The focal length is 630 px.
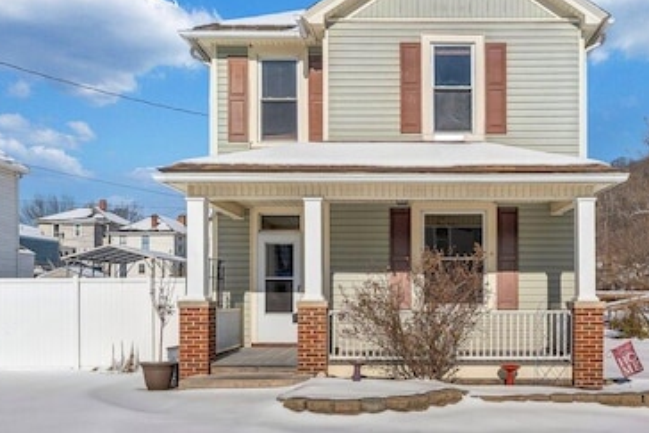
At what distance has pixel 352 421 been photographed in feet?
23.7

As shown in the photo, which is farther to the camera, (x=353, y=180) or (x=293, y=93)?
(x=293, y=93)

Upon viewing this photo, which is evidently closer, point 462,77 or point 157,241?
point 462,77

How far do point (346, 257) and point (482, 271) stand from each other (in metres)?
2.44

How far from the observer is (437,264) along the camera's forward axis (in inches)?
358

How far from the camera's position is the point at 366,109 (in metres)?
11.5

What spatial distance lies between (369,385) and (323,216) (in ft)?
9.80

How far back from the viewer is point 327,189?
960 cm

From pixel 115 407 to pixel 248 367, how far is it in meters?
2.08

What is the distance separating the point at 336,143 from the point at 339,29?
2.13m

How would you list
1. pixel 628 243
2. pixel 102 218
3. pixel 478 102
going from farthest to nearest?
pixel 102 218
pixel 628 243
pixel 478 102

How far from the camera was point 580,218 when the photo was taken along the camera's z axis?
894 cm

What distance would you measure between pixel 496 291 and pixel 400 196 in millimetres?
2845

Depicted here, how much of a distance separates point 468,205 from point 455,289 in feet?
8.23

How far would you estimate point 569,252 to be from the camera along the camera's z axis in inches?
434

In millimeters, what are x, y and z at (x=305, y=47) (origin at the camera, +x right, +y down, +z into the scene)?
(-351, -3274, 12170)

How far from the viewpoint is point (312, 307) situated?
375 inches

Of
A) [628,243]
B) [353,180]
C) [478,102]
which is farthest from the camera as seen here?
[628,243]

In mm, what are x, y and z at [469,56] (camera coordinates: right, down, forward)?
(2671, -2958, 11276)

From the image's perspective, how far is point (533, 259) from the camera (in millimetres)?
11003

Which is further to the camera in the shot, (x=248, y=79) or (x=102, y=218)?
(x=102, y=218)

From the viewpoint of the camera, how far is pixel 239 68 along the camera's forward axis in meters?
12.4

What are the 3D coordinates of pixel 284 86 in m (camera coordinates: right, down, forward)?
(-0.77, -2.55, 12.39)
